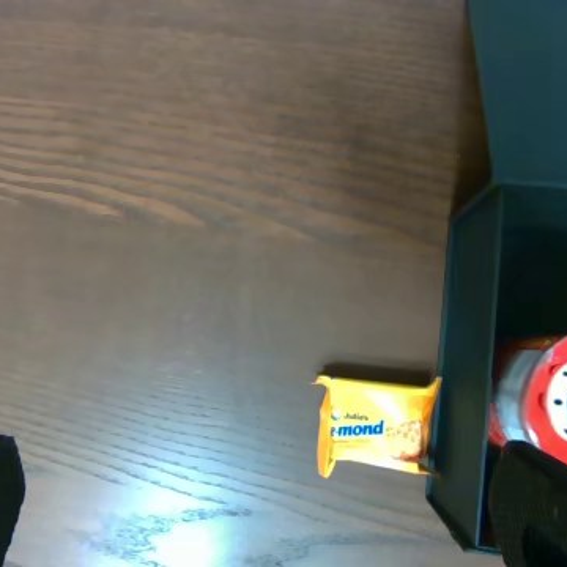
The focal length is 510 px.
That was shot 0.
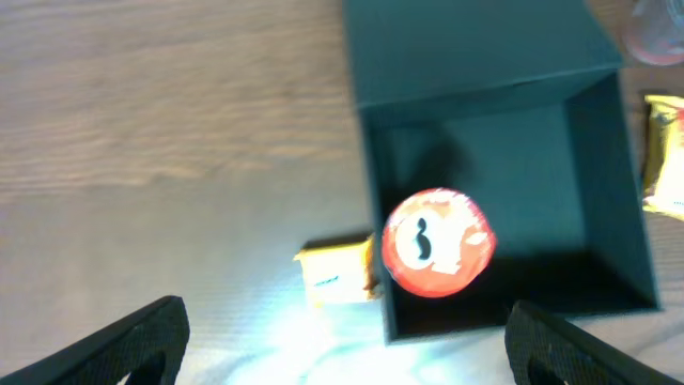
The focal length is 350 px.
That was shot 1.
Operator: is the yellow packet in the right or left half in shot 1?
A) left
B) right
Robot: B
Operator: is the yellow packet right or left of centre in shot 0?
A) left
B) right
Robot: B
